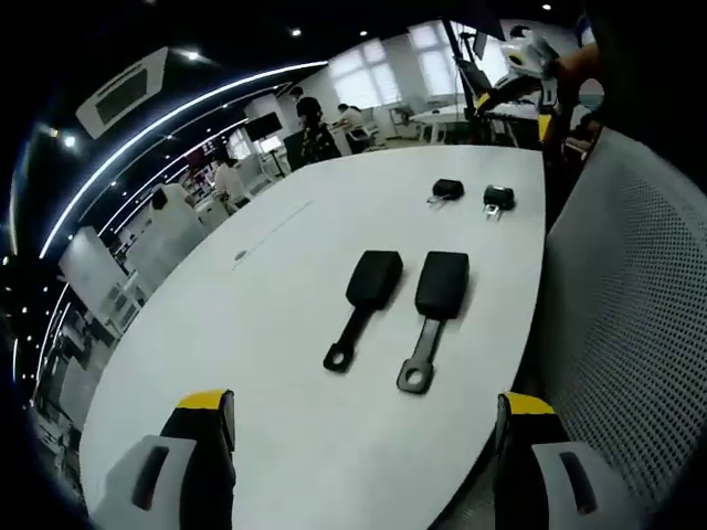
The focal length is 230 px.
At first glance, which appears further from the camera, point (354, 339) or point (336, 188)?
point (336, 188)

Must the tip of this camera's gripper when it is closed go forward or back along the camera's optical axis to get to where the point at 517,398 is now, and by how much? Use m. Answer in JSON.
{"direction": "back", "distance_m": 0.032}

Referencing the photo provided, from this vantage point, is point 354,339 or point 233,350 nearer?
point 354,339

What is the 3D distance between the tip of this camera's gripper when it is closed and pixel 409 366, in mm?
87

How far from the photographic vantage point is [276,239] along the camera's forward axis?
1.555 feet

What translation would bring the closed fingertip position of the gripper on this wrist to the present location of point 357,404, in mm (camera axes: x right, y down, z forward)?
(-9, 51, 72)

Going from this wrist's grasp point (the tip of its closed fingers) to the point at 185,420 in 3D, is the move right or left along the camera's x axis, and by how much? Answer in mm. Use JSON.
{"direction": "left", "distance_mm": 74}

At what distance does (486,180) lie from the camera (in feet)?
1.26

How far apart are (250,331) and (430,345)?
24.1 centimetres

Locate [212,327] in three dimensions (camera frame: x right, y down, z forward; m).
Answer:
(-0.259, 0.079, 0.335)

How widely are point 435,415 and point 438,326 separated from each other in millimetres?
85

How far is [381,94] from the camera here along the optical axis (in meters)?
3.29

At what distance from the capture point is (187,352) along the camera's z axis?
0.31m

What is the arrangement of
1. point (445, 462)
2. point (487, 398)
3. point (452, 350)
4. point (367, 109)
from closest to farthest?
point (445, 462) < point (487, 398) < point (452, 350) < point (367, 109)

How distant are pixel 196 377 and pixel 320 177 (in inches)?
26.39

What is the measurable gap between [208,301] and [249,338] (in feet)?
0.64

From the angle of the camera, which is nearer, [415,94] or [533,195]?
[533,195]

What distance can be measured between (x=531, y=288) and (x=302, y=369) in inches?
10.27

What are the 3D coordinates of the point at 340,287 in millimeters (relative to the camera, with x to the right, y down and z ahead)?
(-30, 9, 301)

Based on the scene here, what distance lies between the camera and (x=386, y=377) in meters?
0.20

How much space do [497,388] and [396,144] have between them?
12.666 feet

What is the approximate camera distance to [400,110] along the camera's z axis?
3287 mm

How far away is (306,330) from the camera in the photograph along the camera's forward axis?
0.27m

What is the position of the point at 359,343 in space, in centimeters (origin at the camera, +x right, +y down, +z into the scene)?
(-0.5, 6.4, 23.3)

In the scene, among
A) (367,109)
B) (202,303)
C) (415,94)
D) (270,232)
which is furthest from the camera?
(367,109)

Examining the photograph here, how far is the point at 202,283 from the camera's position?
47.1 cm

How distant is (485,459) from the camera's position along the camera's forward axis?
0.12m
